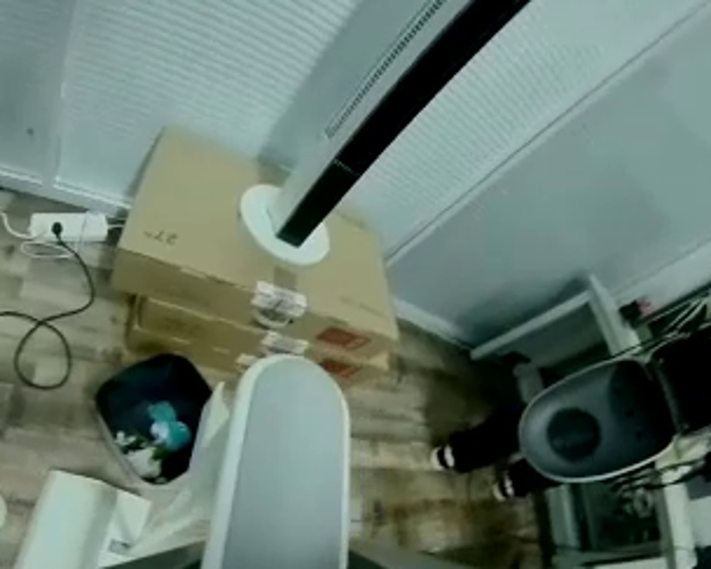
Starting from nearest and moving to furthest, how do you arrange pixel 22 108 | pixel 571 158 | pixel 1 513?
pixel 1 513 → pixel 22 108 → pixel 571 158

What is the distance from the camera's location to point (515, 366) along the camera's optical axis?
2.29m

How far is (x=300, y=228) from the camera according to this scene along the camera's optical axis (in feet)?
2.74

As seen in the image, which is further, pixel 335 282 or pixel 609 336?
pixel 609 336

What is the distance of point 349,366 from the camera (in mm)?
1025

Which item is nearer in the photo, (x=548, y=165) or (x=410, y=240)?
(x=548, y=165)

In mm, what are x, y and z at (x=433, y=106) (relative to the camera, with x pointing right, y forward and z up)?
(217, 962, 479)

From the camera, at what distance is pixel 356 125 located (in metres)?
0.68

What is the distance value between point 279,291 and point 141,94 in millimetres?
639

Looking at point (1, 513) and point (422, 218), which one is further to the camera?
point (422, 218)

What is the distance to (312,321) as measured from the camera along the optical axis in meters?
0.82

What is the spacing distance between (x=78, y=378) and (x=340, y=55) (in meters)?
1.03

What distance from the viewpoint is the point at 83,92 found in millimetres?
737

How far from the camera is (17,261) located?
29.23 inches

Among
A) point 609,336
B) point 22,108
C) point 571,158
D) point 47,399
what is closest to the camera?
point 47,399

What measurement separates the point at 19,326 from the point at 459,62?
1133 mm

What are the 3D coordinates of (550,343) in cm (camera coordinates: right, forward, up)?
(117.7, 205.5, -30.6)

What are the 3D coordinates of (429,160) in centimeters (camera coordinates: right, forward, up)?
(22.4, 109.7, 37.4)

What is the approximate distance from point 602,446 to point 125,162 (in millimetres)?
1631

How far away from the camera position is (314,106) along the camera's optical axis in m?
0.93

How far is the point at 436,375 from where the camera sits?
5.492 feet

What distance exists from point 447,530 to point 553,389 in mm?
687

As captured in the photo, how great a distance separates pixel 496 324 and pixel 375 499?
1212mm
